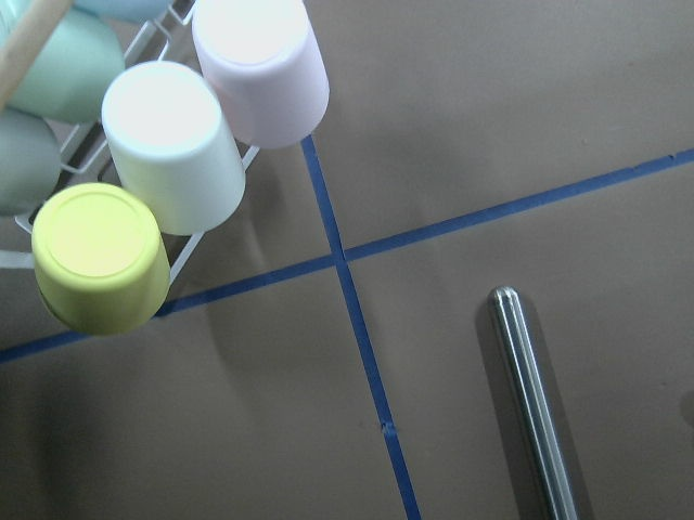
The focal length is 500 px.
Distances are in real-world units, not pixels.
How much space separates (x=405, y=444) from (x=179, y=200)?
0.241m

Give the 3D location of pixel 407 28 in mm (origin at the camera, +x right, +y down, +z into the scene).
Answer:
(47, -185, 398)

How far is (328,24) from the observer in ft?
1.316

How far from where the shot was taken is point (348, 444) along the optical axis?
38.3 centimetres

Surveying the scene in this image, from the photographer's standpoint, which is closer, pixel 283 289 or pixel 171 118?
pixel 171 118

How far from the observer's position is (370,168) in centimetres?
39.4

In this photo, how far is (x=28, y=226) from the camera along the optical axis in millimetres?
399

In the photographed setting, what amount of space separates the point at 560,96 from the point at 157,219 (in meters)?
0.308

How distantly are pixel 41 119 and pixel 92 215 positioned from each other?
0.428ft

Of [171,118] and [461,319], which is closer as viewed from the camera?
[171,118]

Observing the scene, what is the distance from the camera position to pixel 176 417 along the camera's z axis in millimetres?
391

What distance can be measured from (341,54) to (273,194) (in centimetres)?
12.3

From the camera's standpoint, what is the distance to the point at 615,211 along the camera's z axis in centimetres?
38.2

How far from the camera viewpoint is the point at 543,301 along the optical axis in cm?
38.1

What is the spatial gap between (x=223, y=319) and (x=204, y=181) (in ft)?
0.479

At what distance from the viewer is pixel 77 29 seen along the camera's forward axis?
0.297 meters

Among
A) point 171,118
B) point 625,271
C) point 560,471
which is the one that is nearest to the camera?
point 171,118

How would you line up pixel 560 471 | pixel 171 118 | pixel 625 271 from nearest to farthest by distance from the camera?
pixel 171 118 → pixel 560 471 → pixel 625 271

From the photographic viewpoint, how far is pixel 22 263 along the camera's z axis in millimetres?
319

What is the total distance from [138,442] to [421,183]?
298mm

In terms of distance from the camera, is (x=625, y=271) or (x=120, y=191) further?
(x=625, y=271)

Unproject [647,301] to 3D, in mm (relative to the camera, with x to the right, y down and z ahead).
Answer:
(225, 29, 377)

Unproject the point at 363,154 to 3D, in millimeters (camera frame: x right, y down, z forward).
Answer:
(13, -85, 395)
